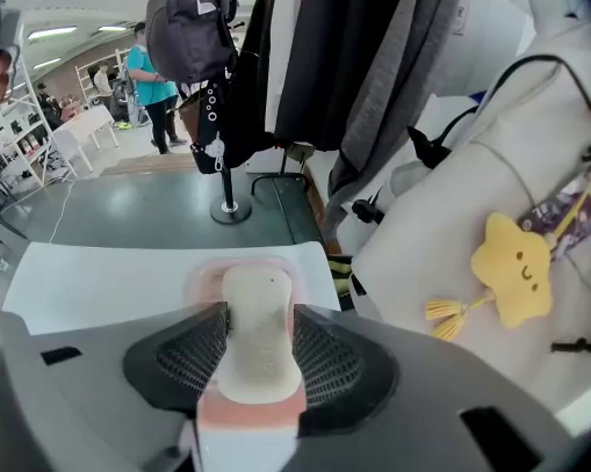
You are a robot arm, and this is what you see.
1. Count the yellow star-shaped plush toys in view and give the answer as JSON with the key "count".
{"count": 1}
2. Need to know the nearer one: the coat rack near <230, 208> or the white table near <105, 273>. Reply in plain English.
Looks like the white table.
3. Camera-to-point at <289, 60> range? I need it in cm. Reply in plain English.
It's 23.3 cm away.
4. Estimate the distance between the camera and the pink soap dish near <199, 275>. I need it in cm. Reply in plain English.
Roughly 13.5 cm.
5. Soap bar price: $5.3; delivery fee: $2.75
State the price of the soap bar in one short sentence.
The soap bar costs $5.3.
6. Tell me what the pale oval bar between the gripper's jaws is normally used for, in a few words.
Washing hands or the body
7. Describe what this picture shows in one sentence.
A gripper with dark jaws is around a pale bar of soap above a pink dish on a white surface, with hanging clothes, a backpack and a yellow star plush nearby, and people in the background.
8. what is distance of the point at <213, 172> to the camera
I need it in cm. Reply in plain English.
I'd estimate 73.4 cm.
